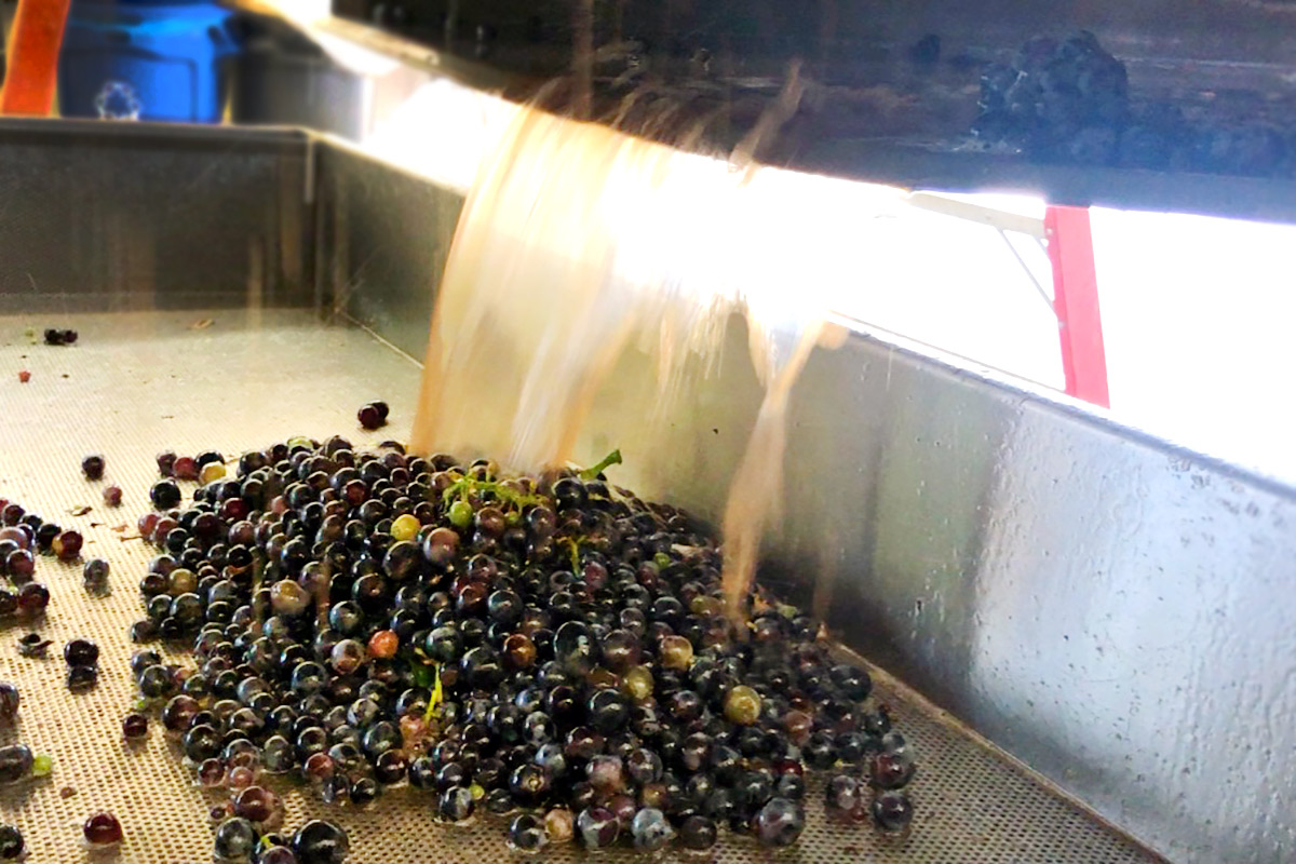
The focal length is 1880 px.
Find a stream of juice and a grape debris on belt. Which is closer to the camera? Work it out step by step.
Stream of juice: at (609, 292), depth ≈ 97.0 cm
Grape debris on belt: at (487, 658), depth ≈ 80.9 cm
Depths: 80.9 < 97.0
Closer: grape debris on belt
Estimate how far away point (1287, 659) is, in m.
0.721
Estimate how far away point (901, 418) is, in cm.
88.2
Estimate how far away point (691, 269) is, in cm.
95.0
